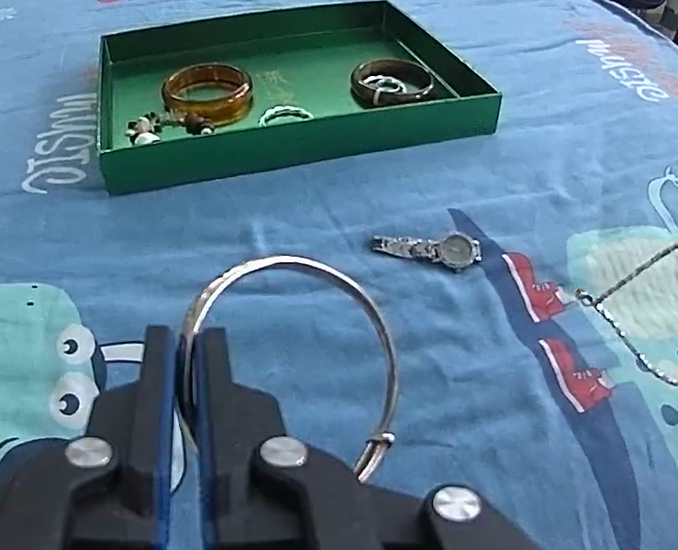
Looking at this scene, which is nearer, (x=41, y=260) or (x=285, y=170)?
(x=41, y=260)

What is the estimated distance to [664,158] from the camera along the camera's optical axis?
16.55 inches

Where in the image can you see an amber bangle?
(208,91)

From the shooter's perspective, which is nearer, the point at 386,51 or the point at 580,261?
the point at 580,261

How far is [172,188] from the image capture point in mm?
362

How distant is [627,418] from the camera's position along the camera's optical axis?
0.880 feet

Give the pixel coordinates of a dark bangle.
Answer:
(390, 81)

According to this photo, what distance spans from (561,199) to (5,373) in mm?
368

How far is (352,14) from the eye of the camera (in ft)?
1.767

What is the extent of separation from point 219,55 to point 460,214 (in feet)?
0.956

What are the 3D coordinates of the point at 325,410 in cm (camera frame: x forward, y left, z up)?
(26.8, 0.5, -6.5)

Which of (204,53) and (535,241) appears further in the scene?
(204,53)

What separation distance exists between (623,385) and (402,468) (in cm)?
13.4

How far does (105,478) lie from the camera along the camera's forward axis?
7.0 centimetres

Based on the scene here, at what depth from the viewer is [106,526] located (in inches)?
2.59

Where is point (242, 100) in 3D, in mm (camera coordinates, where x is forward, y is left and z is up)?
(425, 74, 137)

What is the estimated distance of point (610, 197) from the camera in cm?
38.1

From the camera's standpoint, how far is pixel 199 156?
0.353m

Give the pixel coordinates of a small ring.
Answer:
[283,112]

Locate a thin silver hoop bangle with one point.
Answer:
(307, 337)

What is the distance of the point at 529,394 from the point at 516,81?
333 millimetres
